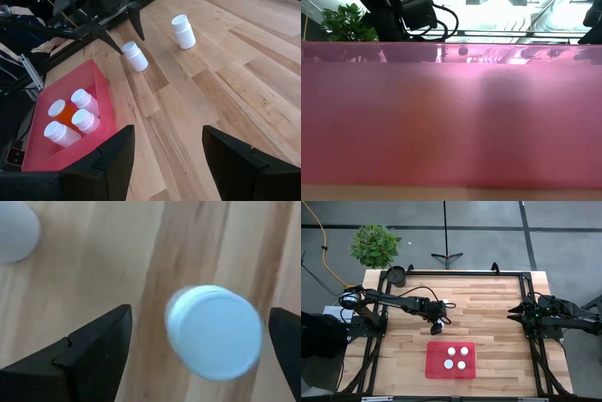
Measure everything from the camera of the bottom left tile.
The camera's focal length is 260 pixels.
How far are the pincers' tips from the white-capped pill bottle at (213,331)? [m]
0.010 m
